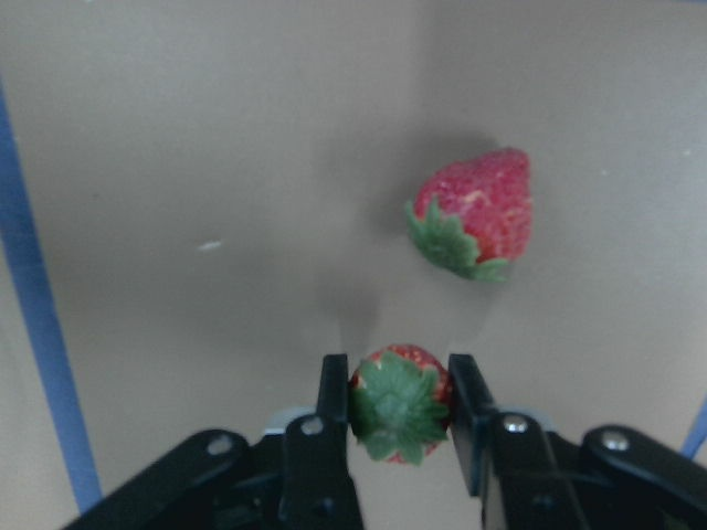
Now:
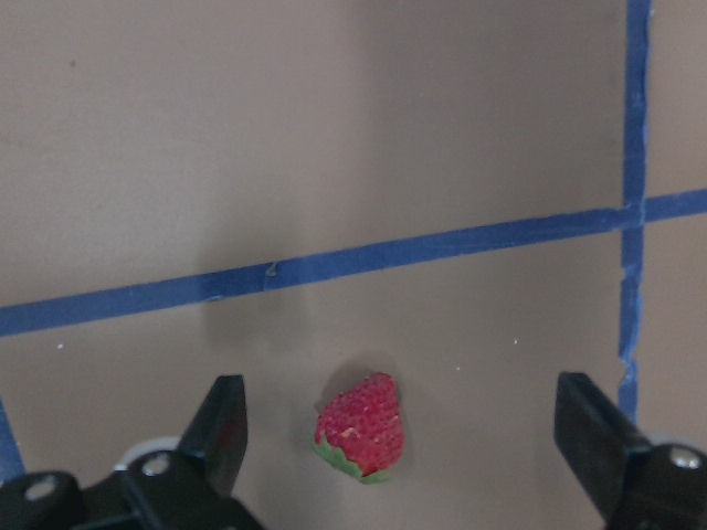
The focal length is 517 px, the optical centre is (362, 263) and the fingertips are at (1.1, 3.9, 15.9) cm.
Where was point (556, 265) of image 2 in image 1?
out of view
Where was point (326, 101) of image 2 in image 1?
out of view
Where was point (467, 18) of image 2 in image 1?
out of view
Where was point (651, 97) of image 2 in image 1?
out of view
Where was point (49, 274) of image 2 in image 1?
out of view
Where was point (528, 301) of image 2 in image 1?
out of view
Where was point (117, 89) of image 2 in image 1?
out of view
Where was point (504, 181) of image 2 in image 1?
out of view
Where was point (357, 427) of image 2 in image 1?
[487, 192]
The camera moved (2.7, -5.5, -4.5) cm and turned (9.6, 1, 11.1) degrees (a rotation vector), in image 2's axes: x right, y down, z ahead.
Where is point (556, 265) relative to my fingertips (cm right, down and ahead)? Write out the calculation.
In image 1: out of view, so can't triangulate
Depth by eye ≈ 19.7 cm
Right of the camera = (x − centre x) × depth / focal length = (556 − 362) × 19.7 / 517 = 7.4 cm
Down from the camera = (y − centre y) × depth / focal length = (265 − 263) × 19.7 / 517 = 0.1 cm
Offset = (right, down, depth) − fingertips = (7.4, 0.1, 19.7) − (1.1, 3.9, 15.9) = (6.3, -3.8, 3.8) cm
Between the fingers? no
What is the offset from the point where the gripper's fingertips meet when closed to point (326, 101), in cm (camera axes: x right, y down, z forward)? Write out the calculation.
In image 1: out of view, so can't triangulate
Depth by eye ≈ 16.6 cm
Right of the camera = (x − centre x) × depth / focal length = (326 − 362) × 16.6 / 517 = -1.2 cm
Down from the camera = (y − centre y) × depth / focal length = (101 − 263) × 16.6 / 517 = -5.2 cm
Offset = (right, down, depth) − fingertips = (-1.2, -5.2, 16.6) − (1.1, 3.9, 15.9) = (-2.3, -9.1, 0.7) cm
Between the fingers? no
